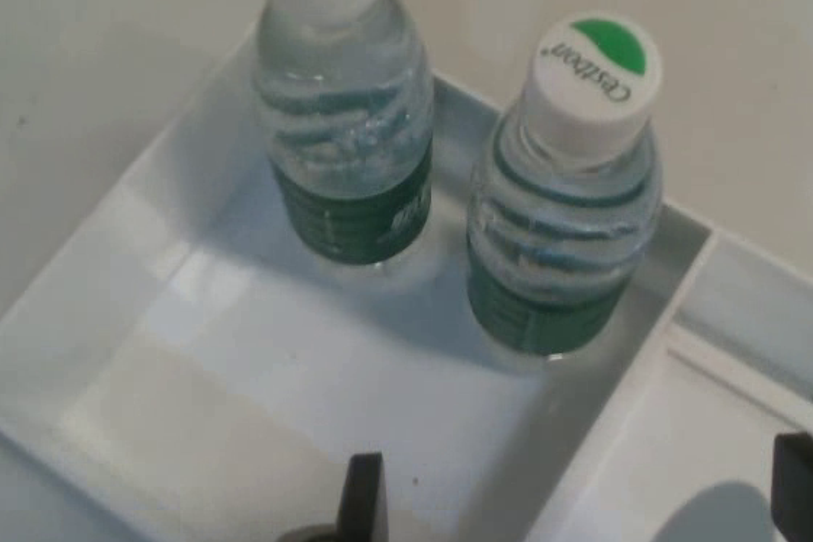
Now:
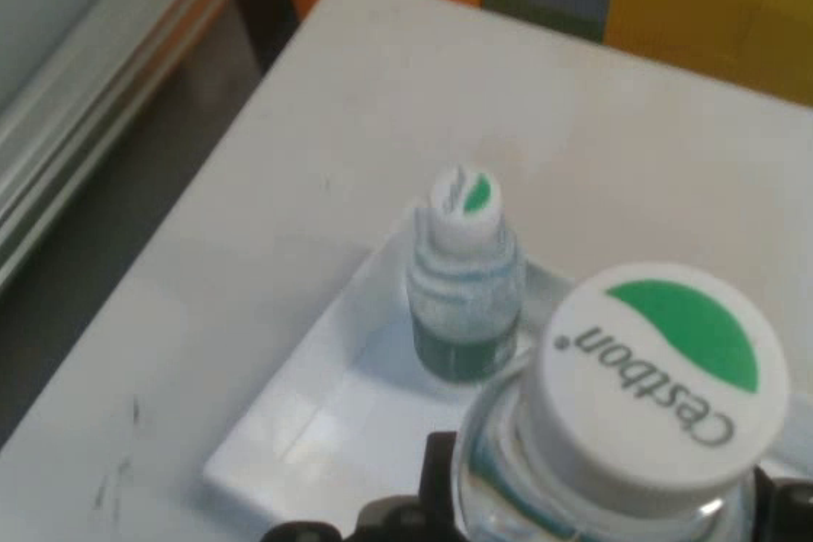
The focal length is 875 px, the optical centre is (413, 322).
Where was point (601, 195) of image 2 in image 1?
[560, 5]
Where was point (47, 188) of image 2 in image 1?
out of view
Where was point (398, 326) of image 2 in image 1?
[275, 182]
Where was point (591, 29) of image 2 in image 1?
out of view
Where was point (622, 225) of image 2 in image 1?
hidden
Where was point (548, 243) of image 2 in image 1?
[485, 70]
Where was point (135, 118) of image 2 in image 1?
out of view
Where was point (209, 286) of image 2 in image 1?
[14, 122]
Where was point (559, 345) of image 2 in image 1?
moved
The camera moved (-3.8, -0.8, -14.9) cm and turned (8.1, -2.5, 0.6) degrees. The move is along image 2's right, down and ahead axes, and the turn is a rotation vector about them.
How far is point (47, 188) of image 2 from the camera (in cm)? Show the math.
Match in image 1: out of view, so can't triangulate
Estimated depth ≈ 69.2 cm
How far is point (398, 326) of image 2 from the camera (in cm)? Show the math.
Match in image 1: (275, 182)
Lens distortion: small
Without the rotation = (275, 182) rotated by (-8.1, 2.5, -0.6) degrees = (315, 309)
Parallax in x = 315 - 398 = -83 px
Pixels from centre = 315 - 413 = -98 px
Depth = (focal length · move right - pixels from centre · move ahead) / parallax = (875 · (-3.8) - (-98) · (-14.9)) / (-83) = (-3325 - 1460.2) / (-83) = -4785.2 / (-83) = 57.7 cm
